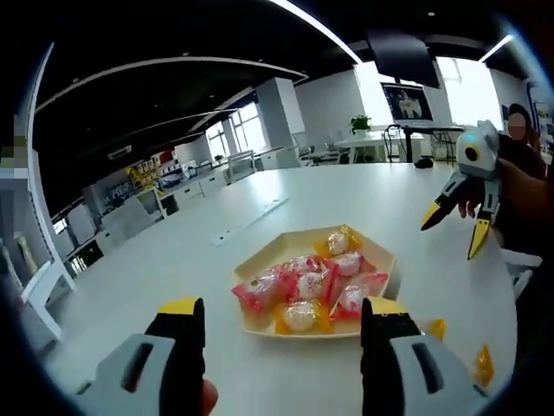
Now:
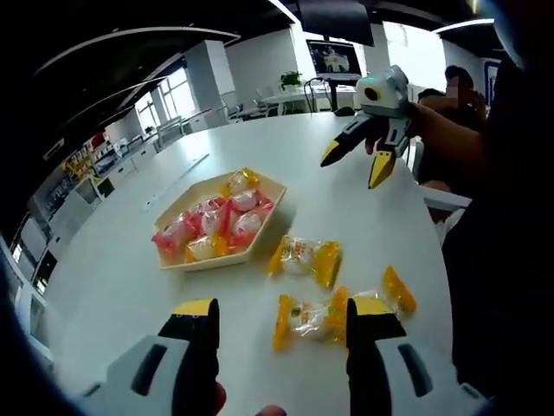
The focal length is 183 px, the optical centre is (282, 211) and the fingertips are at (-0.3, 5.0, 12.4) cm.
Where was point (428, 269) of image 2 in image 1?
out of view
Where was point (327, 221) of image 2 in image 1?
[429, 294]
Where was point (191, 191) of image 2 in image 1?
[280, 241]
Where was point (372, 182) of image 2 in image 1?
[472, 253]
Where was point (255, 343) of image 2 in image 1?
out of view
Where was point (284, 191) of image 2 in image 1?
[394, 260]
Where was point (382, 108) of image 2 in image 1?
[479, 170]
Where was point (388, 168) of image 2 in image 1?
[486, 237]
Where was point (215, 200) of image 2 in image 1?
[313, 259]
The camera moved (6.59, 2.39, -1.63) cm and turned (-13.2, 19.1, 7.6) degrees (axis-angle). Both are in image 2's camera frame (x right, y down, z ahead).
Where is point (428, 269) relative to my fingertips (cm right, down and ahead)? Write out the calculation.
In image 1: out of view, so can't triangulate
Depth by eye ≈ 14.3 cm
Right of the camera ≈ 15.7 cm
Down from the camera ≈ 6.3 cm
From the fingertips = (right, down, depth) - fingertips = (15.7, 6.3, 14.3) - (-0.3, 5.0, 12.4) = (16.0, 1.3, 1.9) cm
If I closed now, would that point be between the fingertips? no
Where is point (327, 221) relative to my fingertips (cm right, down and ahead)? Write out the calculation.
In image 1: (429, 294)
Lens distortion: too large to triangulate
Depth by eye ≈ 23.0 cm
Right of the camera ≈ 5.8 cm
Down from the camera ≈ 1.3 cm
From the fingertips = (right, down, depth) - fingertips = (5.8, 1.3, 23.0) - (-0.3, 5.0, 12.4) = (6.1, -3.7, 10.6) cm
If I closed now, would that point be between the fingertips? no
